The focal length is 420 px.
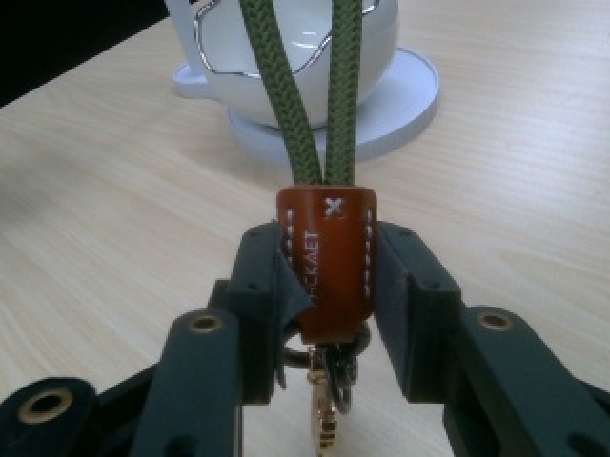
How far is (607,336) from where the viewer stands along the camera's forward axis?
0.179 m

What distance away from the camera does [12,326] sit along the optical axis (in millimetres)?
233

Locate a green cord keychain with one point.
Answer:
[326,258]

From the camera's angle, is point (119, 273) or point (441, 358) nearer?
point (441, 358)

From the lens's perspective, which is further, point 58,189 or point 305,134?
point 58,189

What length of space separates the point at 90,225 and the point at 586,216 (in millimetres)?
306

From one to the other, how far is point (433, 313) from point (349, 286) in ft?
0.080

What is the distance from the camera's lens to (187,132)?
0.351 meters

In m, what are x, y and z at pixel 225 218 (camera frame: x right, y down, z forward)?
(-0.052, -0.007, 0.268)

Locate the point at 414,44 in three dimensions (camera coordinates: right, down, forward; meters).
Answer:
(0.103, -0.174, 0.394)

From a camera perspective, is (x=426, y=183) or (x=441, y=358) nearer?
(x=441, y=358)

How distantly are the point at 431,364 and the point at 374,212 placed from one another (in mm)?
37

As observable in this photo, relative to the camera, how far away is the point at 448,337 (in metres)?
0.075

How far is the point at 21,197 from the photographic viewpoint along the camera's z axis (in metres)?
0.323

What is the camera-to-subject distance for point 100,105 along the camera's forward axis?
413 mm

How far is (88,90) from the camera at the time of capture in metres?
0.444

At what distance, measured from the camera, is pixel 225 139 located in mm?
332

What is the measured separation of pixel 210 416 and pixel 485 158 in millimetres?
260
